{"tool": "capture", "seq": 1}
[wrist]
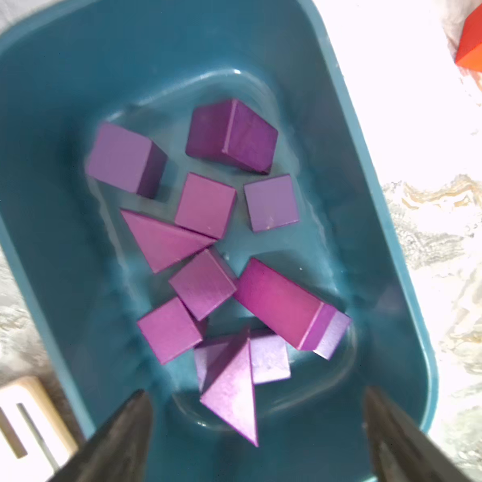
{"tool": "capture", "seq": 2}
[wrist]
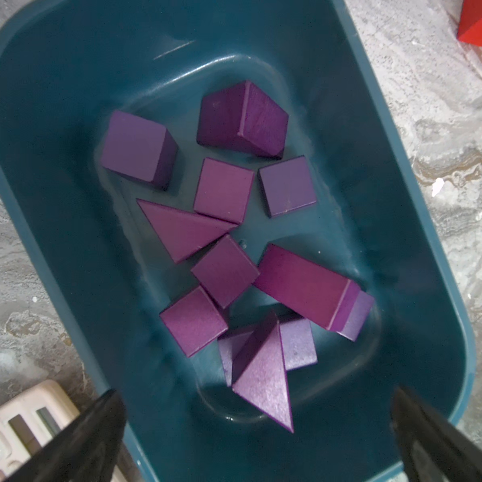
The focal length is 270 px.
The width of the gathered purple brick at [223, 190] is 29 mm.
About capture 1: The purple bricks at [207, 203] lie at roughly 152 mm from the camera.
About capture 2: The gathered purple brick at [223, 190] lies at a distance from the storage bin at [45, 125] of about 93 mm.
